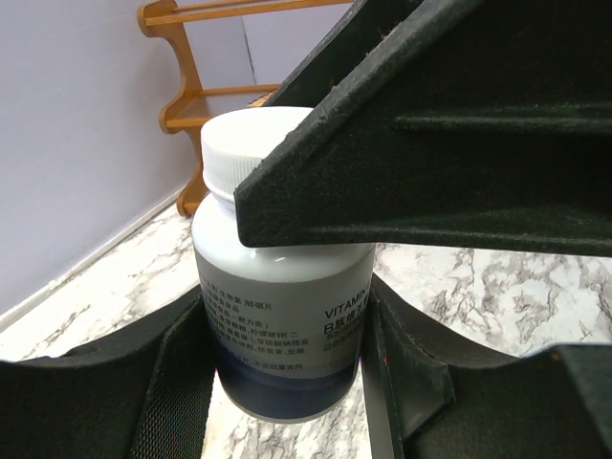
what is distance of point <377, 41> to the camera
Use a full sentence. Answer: Looking through the camera, point <377, 41> is about 0.105 m away.
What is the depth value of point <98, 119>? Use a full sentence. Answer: Relative to the camera, point <98, 119> sits at a depth of 0.572 m.
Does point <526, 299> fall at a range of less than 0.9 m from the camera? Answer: yes
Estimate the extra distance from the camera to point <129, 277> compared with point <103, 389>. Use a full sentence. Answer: Seen from the camera, point <129, 277> lies further off than point <103, 389> by about 0.495 m.
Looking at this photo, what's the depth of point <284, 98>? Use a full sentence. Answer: Point <284, 98> is at a depth of 0.109 m.
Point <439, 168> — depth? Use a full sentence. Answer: The depth at point <439, 168> is 0.071 m.
